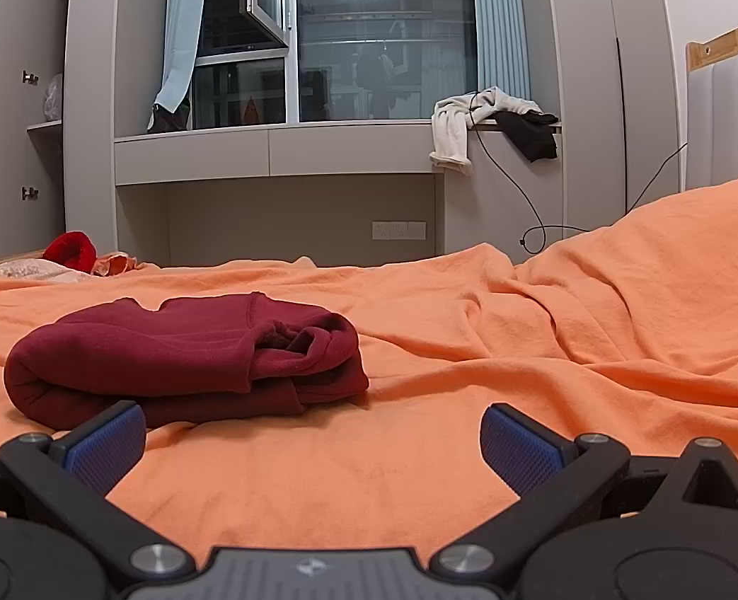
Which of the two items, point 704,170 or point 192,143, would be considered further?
point 192,143

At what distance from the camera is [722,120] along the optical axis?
1.157 m

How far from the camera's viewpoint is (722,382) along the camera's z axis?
0.298 metres

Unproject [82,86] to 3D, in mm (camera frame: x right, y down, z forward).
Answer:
(-1230, -933, 1904)

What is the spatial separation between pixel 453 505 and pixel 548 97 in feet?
6.923

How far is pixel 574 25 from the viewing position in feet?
5.839

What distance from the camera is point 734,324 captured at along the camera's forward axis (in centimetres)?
41.3

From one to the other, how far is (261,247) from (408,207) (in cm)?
74.7

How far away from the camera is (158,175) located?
1.993m

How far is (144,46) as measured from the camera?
2109 millimetres

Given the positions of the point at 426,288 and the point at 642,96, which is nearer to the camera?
the point at 426,288

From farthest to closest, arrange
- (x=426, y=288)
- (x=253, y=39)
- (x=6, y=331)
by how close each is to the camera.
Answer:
(x=253, y=39), (x=426, y=288), (x=6, y=331)

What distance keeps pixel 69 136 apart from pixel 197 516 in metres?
2.267

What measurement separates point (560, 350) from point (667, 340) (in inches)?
4.32

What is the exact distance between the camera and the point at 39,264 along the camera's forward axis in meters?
1.117

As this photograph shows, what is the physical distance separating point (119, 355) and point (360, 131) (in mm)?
1756

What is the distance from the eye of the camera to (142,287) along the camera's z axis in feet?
2.457

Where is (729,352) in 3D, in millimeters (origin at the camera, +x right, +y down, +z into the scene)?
(306, 45, 367)

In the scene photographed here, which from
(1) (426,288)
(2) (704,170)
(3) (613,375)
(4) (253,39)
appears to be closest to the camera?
(3) (613,375)

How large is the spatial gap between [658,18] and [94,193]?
8.318ft

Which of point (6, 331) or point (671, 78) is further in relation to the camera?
point (671, 78)

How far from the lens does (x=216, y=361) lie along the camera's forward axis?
296mm

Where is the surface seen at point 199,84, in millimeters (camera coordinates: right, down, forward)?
(-898, -1170, 2572)
